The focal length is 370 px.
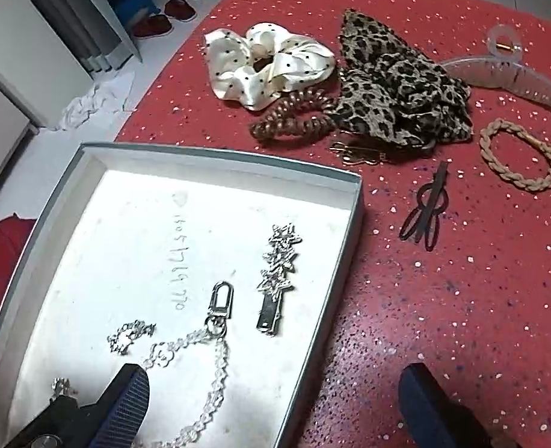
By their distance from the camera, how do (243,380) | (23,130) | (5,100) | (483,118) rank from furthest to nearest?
1. (23,130)
2. (5,100)
3. (483,118)
4. (243,380)

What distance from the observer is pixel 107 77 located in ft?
4.485

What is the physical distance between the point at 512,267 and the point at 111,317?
9.53 inches

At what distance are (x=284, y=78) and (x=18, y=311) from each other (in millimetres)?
253

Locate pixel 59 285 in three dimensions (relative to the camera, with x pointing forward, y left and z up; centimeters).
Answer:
(23.6, 15.9, -4.1)

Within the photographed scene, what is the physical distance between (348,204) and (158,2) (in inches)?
76.68

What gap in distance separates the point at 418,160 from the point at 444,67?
7.8cm

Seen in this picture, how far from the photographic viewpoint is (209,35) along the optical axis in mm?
237

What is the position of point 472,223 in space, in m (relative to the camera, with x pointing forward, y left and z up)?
(0.193, -0.114, 0.003)

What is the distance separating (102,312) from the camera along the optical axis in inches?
8.49

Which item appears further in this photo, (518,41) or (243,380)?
(518,41)

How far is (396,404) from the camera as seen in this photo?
15.9cm

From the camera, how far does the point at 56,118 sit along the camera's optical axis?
128.5 cm

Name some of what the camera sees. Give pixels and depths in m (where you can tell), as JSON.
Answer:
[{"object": "white tray", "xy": [313, 306]}, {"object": "black clip", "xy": [430, 210], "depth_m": 0.199}]

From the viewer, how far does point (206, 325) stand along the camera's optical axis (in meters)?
0.193

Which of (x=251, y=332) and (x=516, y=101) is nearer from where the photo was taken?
(x=251, y=332)

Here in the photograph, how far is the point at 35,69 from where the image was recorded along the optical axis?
1110 millimetres

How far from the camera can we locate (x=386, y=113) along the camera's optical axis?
0.203 m
